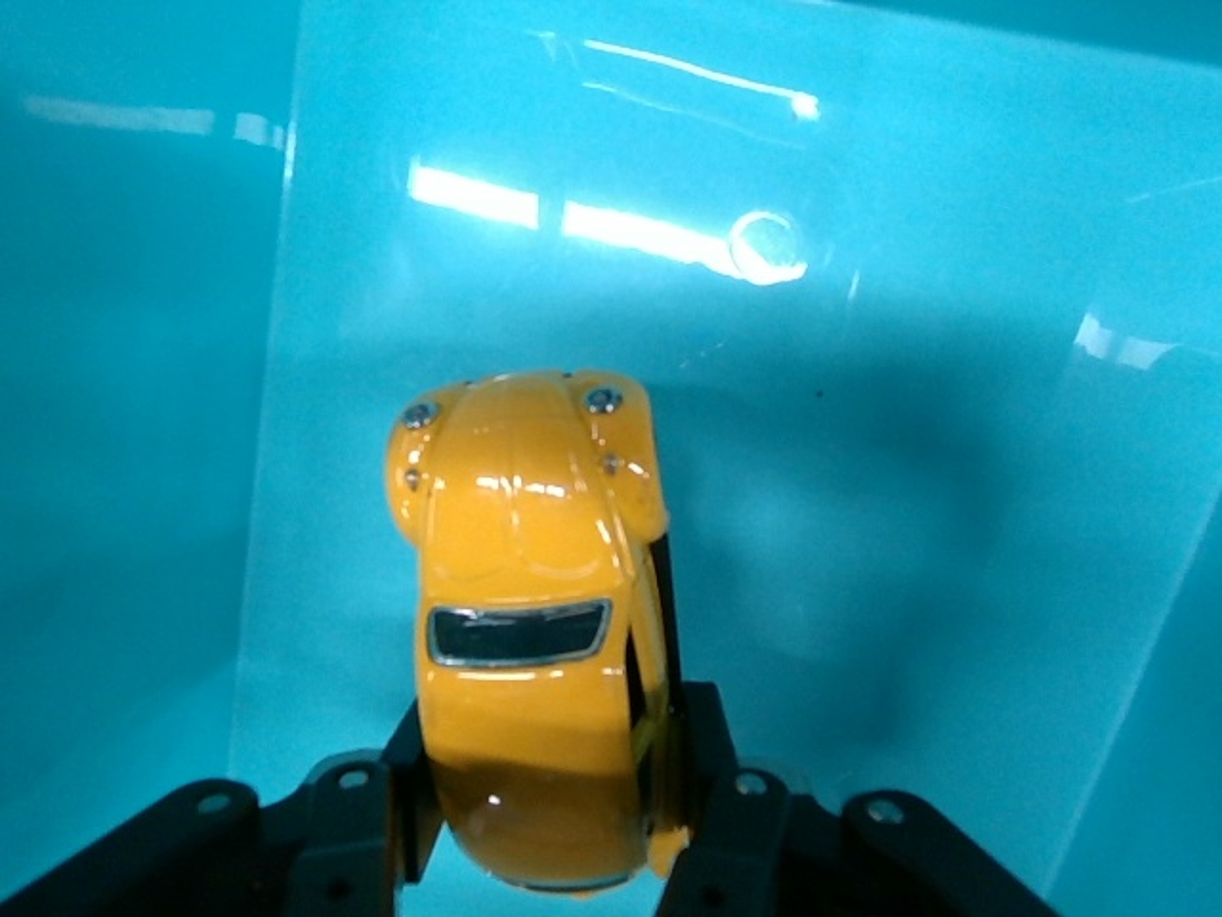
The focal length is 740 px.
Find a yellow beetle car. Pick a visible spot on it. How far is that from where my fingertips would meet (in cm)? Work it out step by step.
Where the fingertips would meet: at (570, 746), depth ≈ 16.4 cm
Yellow beetle car: at (524, 488), depth ≈ 11.3 cm
Forward = object depth − fingertip depth = 11.3 − 16.4 = -5.1 cm
Right of the fingertips ≈ -0.4 cm
Down from the fingertips ≈ -5.9 cm
Total distance = √(forward² + right² + down²) = √((-5.1)² + (-0.4)² + (-5.9)²) = 7.8 cm
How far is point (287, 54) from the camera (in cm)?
16.8
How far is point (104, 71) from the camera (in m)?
0.13
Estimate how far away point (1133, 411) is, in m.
0.17
